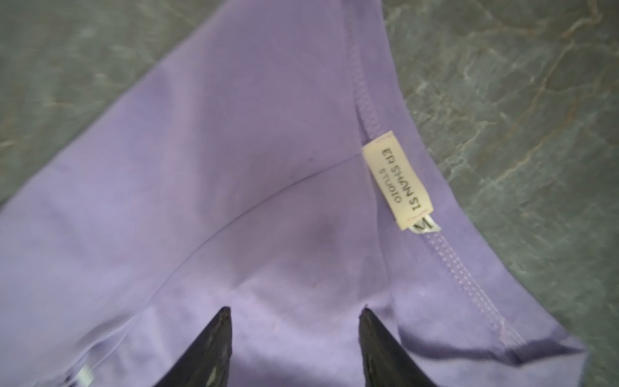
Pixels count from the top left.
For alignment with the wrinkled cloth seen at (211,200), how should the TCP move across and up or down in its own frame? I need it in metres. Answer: left: 0.042, then up: 0.034
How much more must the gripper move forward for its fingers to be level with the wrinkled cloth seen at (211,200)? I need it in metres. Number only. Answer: 0.038
